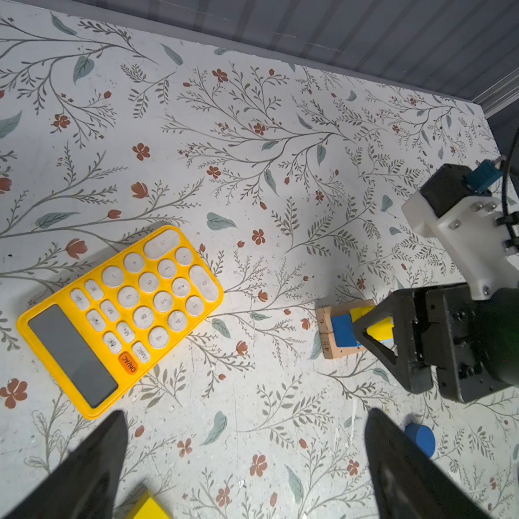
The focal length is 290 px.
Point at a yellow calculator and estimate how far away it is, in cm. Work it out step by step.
Pixel: (99, 332)
Edges: (91, 270), (159, 360)
Size in pixels = sqrt((159 - 91)**2 + (360 - 270)**2) = 113 px
True size ~ 8.6 cm
Depth = focal length * true size / size in pixels = 290 * 8.6 / 113 = 22.1 cm
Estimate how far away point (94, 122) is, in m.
0.278
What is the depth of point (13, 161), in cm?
24.1
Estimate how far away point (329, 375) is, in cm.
30.8
